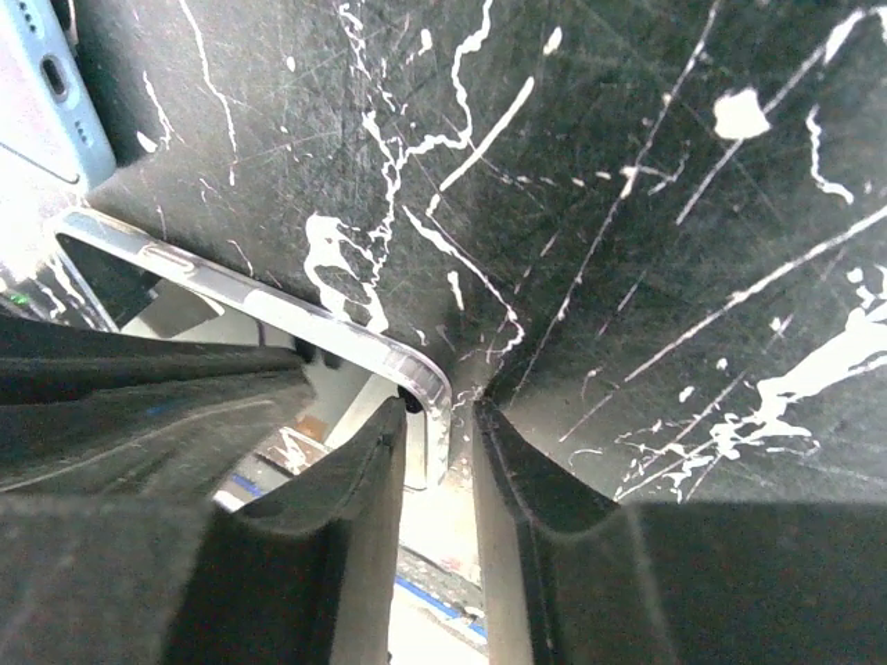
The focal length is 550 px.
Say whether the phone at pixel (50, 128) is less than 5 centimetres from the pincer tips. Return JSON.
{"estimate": false}

